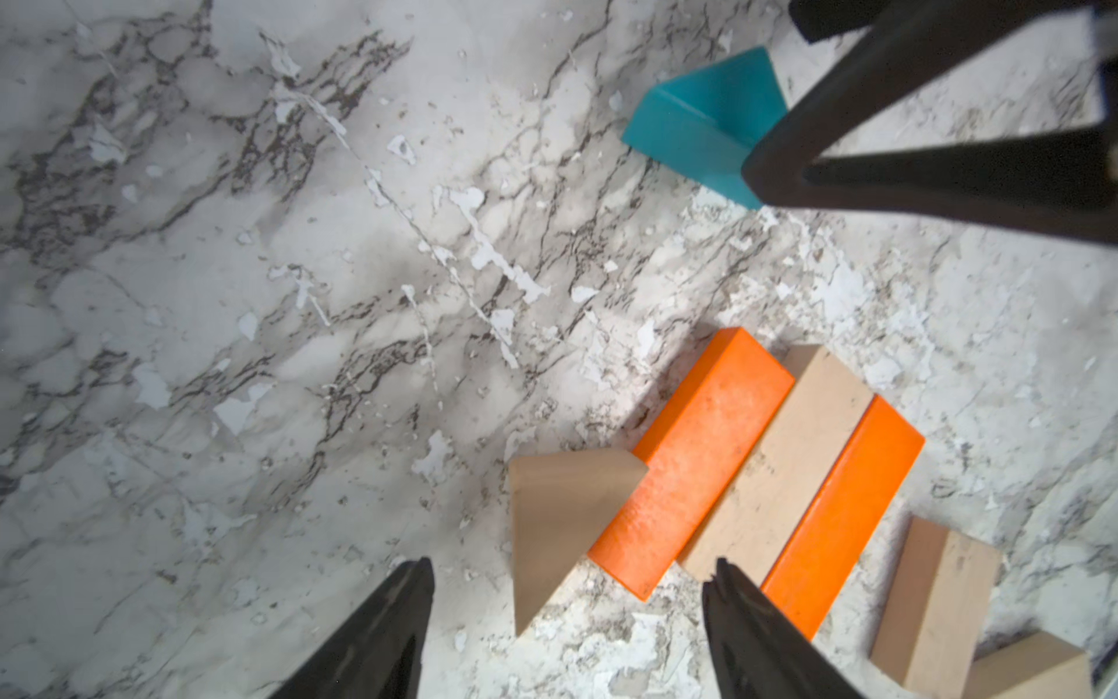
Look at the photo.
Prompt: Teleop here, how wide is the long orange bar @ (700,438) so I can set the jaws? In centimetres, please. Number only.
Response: 3.2

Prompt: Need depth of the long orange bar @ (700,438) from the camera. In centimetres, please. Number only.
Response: 13.3

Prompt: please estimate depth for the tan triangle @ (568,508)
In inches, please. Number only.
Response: 4.3

